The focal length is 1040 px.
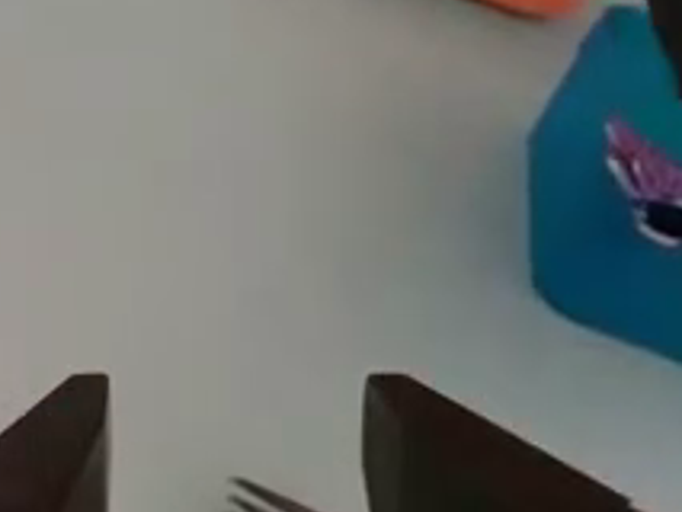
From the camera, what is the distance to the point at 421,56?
495 mm

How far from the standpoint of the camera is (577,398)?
40.9 centimetres

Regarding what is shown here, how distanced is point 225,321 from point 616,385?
158 millimetres

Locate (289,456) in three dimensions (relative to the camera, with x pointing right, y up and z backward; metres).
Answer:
(-0.018, -0.065, -0.339)

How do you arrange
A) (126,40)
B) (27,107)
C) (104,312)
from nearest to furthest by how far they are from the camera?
1. (104,312)
2. (27,107)
3. (126,40)

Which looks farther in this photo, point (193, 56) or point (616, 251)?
point (193, 56)

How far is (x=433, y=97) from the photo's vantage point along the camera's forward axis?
479 millimetres

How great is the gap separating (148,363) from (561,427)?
155 millimetres

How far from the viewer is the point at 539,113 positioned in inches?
19.91

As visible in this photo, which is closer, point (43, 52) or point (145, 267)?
point (145, 267)

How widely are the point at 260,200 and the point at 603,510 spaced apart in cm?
32.6

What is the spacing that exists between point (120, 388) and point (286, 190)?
0.383ft

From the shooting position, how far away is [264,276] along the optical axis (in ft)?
1.237

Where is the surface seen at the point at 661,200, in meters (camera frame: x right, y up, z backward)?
(0.106, 0.019, -0.380)

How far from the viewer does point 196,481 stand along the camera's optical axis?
31.9 centimetres

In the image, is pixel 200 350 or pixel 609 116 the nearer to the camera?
pixel 200 350

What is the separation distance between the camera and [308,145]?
0.427 metres

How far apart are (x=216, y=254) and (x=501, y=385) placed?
0.114 m

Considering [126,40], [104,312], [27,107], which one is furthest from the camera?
[126,40]

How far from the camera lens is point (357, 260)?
0.401 m

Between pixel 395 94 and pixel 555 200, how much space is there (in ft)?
0.281

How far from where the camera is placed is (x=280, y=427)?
1.130ft

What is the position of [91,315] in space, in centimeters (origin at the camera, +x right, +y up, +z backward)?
(-8.3, -2.0, -33.6)
